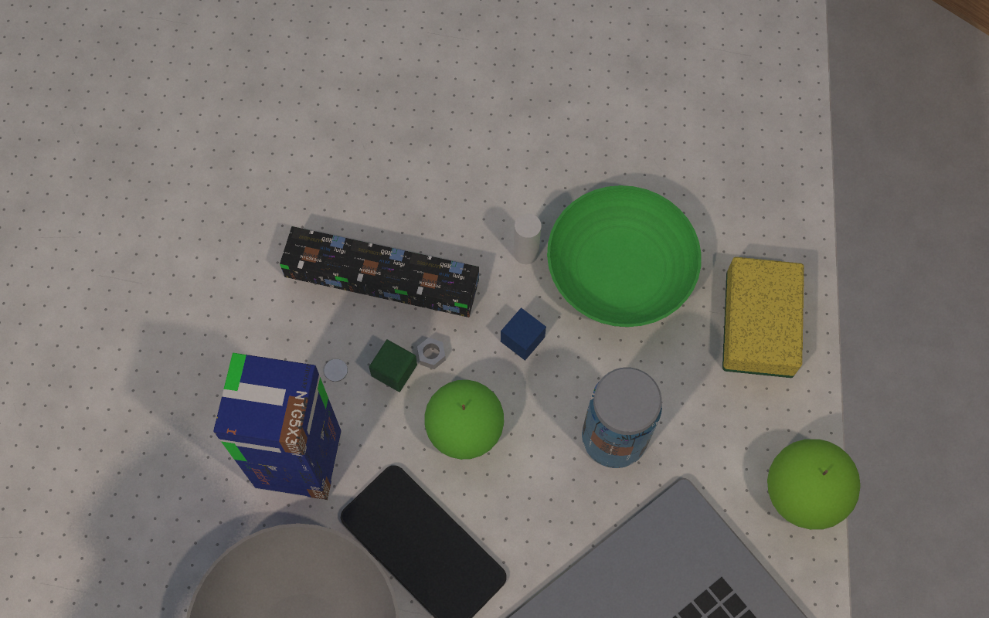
Which one's nearer, the box at column 279, row 425 or the block at column 392, row 365?
Answer:
the box
Please estimate how far the surface at column 863, row 480 lies from the block at column 392, row 365. No need to be exact.
Answer:
0.9 m
I want to know how far the cylinder at column 527, row 239 is from the camera. No need to be exact.
Answer:
1.2 m
What's the range from the camera to the surface at column 729, row 427? No need to be exact.
Answer:
1.2 m
Can you tell how far the coin at column 335, row 370 is from the camera? No need to be exact.
Answer:
1.3 m
